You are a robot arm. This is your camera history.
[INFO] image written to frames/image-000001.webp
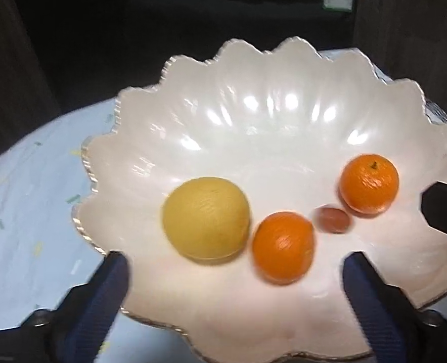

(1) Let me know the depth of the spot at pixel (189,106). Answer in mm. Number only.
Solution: 282
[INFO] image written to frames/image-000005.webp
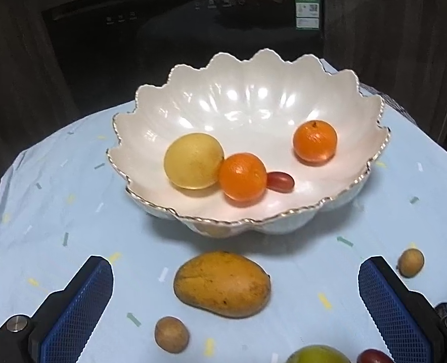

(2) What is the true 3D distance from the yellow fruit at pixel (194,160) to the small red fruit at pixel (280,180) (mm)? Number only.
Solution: 84
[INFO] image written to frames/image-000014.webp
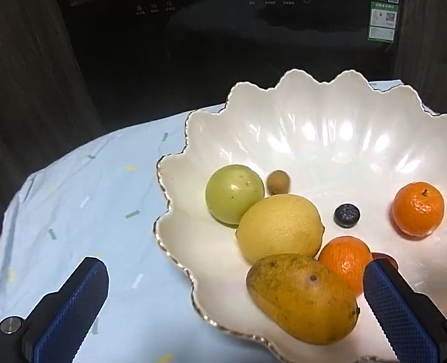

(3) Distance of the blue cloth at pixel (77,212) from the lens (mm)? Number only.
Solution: 302
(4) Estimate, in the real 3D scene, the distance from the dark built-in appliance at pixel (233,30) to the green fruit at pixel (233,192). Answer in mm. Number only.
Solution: 330
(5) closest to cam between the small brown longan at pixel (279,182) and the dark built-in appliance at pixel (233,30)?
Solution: small brown longan
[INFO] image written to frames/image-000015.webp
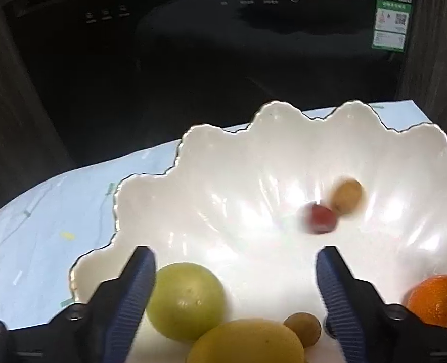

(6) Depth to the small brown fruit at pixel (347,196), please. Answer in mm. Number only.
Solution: 219
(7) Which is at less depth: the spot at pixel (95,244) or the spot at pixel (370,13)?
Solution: spot at pixel (95,244)
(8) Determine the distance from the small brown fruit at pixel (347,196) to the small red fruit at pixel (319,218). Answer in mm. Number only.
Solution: 27
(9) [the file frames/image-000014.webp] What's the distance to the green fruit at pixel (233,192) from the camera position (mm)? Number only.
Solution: 237
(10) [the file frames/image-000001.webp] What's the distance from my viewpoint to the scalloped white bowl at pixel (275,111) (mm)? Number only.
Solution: 297
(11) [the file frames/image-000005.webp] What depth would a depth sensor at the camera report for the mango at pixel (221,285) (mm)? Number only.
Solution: 214
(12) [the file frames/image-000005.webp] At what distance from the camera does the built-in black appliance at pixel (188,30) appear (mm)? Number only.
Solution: 551
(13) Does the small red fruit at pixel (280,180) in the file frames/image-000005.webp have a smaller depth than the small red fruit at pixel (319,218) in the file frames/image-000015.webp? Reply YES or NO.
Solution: NO.
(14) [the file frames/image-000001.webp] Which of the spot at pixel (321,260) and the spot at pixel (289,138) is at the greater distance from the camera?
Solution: spot at pixel (289,138)
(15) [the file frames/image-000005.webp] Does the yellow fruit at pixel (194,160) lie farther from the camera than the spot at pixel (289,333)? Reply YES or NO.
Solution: YES.
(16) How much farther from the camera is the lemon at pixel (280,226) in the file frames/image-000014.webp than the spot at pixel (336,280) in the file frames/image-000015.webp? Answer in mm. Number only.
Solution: 112
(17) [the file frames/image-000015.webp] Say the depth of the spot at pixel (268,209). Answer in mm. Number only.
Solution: 224
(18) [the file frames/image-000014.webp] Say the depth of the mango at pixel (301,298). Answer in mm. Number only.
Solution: 164
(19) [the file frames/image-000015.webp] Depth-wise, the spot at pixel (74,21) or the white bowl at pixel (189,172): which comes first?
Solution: white bowl at pixel (189,172)
